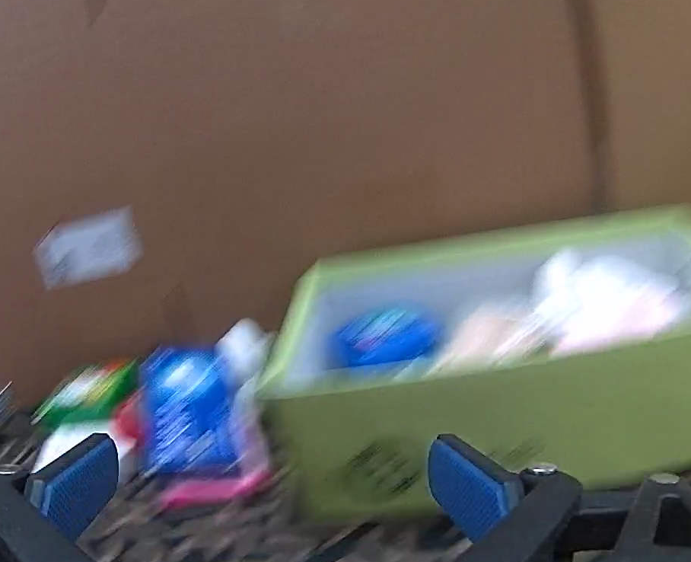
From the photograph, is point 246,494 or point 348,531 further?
point 246,494

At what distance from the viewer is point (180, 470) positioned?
0.267 m

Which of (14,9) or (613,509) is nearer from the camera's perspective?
(613,509)

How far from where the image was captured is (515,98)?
1.116 ft

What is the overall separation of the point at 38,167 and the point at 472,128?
29.8cm

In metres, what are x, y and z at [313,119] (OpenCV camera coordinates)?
(-0.018, -0.101, 0.346)

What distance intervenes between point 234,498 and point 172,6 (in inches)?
11.67

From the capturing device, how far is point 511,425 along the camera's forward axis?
0.695 ft

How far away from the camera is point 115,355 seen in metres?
0.401

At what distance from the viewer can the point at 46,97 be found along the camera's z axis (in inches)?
13.22

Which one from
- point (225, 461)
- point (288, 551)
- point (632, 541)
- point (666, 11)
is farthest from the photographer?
point (666, 11)

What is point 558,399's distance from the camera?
20.7 centimetres

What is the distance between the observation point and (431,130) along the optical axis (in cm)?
34.8

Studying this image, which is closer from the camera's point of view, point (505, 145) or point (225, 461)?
point (225, 461)

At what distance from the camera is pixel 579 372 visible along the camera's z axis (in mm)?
202

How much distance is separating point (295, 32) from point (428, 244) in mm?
160

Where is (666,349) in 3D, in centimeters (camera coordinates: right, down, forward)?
(12.8, 2.5, 19.7)

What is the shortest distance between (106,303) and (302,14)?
0.802 feet

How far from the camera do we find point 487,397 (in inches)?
8.19

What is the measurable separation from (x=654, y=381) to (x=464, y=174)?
19.5cm

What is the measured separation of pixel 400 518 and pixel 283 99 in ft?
0.825

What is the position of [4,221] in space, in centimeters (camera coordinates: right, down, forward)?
(-25.3, -4.7, 36.7)

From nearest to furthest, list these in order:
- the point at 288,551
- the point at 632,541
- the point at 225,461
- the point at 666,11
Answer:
the point at 632,541 < the point at 288,551 < the point at 225,461 < the point at 666,11
